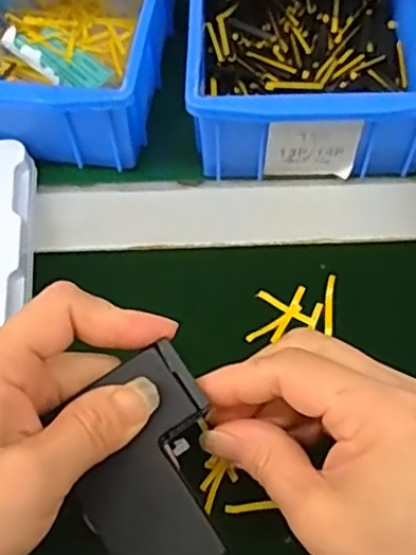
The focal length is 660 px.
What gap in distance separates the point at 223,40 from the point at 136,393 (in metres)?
0.265

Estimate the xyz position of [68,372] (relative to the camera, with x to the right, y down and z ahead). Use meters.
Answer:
(-0.052, 0.035, 0.242)

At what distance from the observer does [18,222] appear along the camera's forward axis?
1.130ft

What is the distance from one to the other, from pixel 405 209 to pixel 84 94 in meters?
0.180

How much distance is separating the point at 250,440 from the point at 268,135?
17.4 cm

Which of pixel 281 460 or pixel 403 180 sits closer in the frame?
pixel 281 460

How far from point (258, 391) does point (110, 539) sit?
0.254 ft

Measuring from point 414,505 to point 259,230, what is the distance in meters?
0.193

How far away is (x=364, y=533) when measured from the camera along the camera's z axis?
0.201 metres

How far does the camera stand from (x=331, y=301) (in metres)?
0.333

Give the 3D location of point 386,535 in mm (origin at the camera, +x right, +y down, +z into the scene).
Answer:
(55, 79, 198)

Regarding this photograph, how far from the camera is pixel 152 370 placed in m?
0.239

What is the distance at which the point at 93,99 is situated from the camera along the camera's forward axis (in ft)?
1.093

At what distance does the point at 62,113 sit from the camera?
1.136 ft

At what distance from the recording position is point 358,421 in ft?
0.679

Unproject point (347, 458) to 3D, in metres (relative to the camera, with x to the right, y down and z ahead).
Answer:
(0.045, 0.058, 0.208)

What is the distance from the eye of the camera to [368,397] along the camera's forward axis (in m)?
0.208

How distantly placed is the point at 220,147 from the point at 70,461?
200 millimetres

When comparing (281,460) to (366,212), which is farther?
(366,212)

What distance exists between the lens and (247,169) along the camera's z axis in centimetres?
37.2
